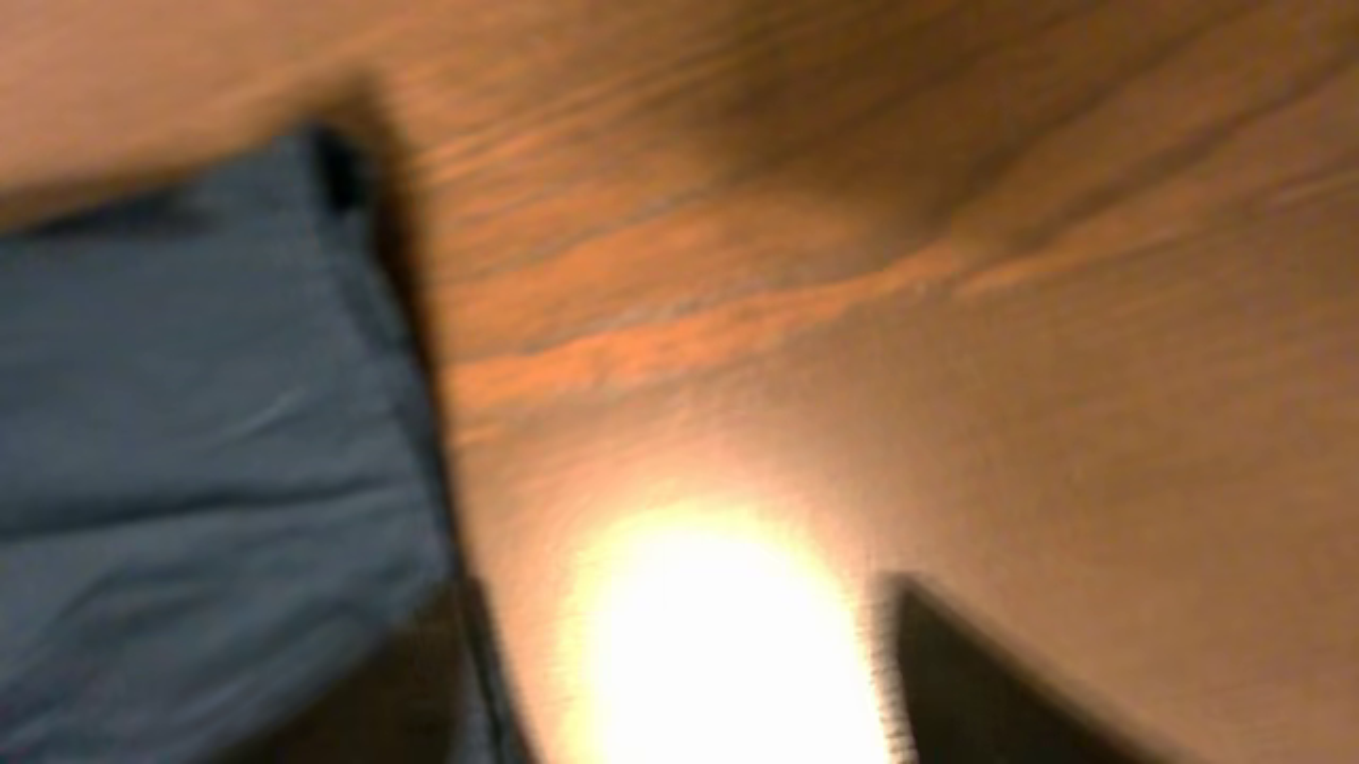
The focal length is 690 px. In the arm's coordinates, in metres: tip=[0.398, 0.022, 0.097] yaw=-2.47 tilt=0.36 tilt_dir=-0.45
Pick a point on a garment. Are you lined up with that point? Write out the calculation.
Garment: at (224, 501)
Going straight down, the gripper lands at: (735, 460)
Offset right in the image ≈ -0.175 m
Offset up in the image ≈ -0.021 m
Image right, in the arm's axes = (cos(yaw), sin(yaw)) = (cos(-2.47), sin(-2.47)) = (-0.783, -0.622)
Image up, in the arm's axes = (-sin(yaw), cos(yaw)) = (0.622, -0.783)
Move = offset right · image right + offset up · image up = -0.175 · (-0.783, -0.622) + (-0.021) · (0.622, -0.783) = (0.124, 0.125) m
New position = tip + move = (0.398, 0.022) + (0.124, 0.125) = (0.522, 0.147) m
Distance to move = √(0.124² + 0.125²) = 0.176 m
Lined up (within 0.02 m)? 0.176 ≥ 0.02, so no
